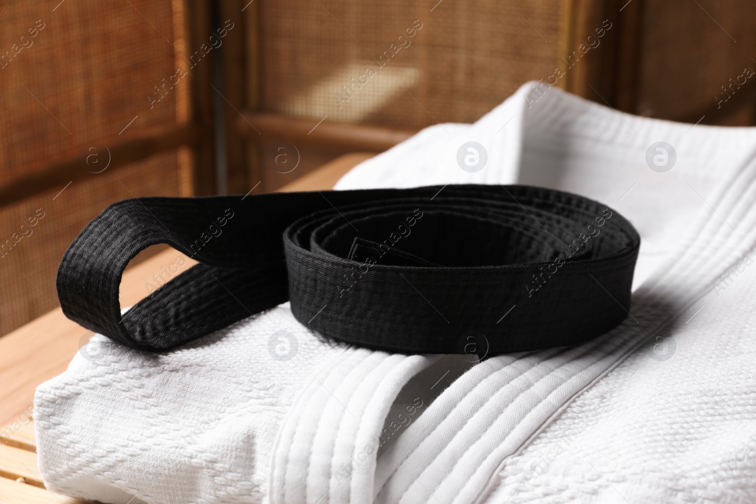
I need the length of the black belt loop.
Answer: Approximately 27.0 cm.
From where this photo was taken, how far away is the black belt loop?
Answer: About 49.9 cm from the camera.
